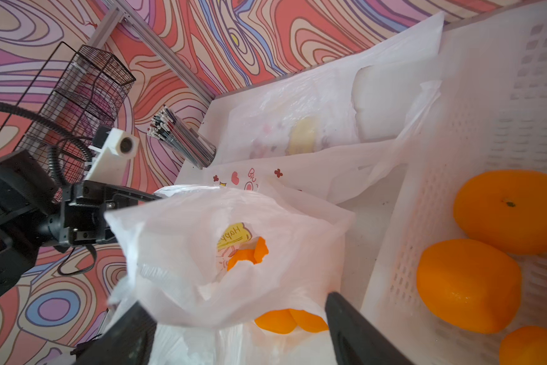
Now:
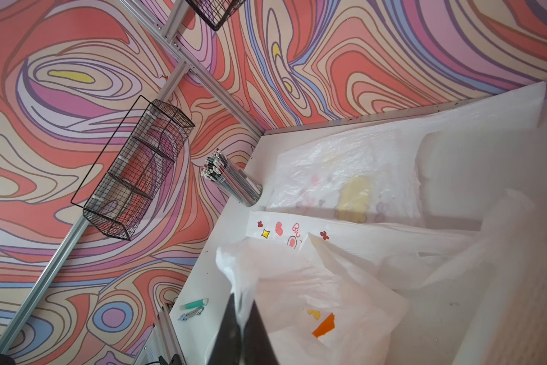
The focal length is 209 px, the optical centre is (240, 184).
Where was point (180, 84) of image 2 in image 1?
[113, 35]
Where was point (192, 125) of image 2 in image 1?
[131, 80]
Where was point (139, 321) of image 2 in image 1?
[88, 309]
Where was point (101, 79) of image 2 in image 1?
[2, 16]
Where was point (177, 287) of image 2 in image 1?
hidden
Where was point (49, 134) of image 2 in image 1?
out of view
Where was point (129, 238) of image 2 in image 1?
hidden
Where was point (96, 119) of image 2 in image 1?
[1, 69]
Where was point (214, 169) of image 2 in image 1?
[162, 125]
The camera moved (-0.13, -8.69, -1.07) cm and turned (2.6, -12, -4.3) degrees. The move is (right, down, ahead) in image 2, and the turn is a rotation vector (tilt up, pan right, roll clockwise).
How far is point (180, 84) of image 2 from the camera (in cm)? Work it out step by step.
Match in image 1: (113, 35)
Lens distortion: small, but non-square pixels can throw off triangulation
Estimated depth ≈ 72.3 cm
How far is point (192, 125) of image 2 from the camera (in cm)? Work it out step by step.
Match in image 1: (131, 80)
Lens distortion: small, but non-square pixels can throw off triangulation
Estimated depth ≈ 64.1 cm
